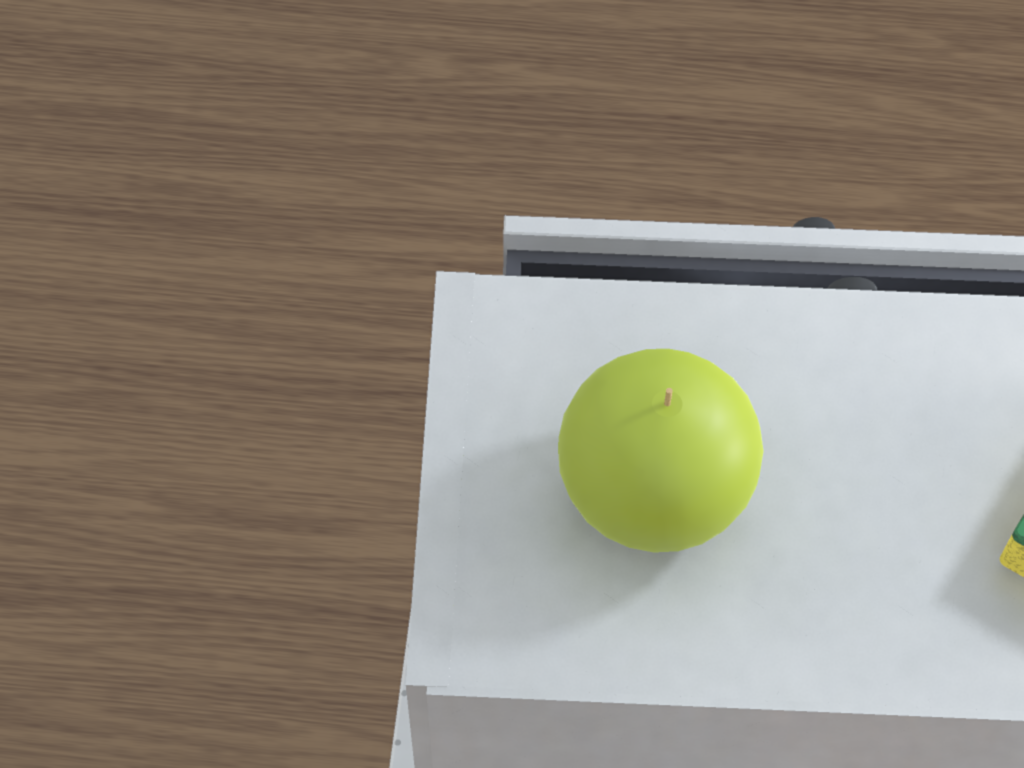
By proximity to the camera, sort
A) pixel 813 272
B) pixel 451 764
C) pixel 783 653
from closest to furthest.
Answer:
pixel 783 653 < pixel 451 764 < pixel 813 272

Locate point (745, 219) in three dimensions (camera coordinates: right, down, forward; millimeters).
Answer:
(297, -209, 2460)

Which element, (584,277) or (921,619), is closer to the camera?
(921,619)

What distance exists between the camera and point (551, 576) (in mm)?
803

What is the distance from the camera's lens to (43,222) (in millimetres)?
2449

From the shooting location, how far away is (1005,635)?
79.2 cm

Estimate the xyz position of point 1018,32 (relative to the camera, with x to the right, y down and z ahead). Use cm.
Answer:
(68.5, -47.5, 261.8)

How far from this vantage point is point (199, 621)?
2.178 m

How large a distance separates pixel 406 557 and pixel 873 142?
2.757 ft

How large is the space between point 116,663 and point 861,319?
4.777ft

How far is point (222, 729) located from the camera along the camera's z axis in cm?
211.4

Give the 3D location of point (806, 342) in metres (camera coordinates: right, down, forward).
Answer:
(0.131, -0.018, 0.861)

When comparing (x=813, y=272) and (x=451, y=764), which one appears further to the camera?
(x=813, y=272)

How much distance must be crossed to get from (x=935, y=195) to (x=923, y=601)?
175.4cm

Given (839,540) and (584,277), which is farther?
(584,277)

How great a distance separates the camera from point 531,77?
8.438ft

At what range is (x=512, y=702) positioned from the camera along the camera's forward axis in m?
0.781

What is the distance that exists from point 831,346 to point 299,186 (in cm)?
168.8

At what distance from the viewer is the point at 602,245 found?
1.047m

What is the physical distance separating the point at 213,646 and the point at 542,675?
1435mm

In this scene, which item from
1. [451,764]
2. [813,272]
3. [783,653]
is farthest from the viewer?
[813,272]

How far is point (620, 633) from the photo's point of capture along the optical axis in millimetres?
791

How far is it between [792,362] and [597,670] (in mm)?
171
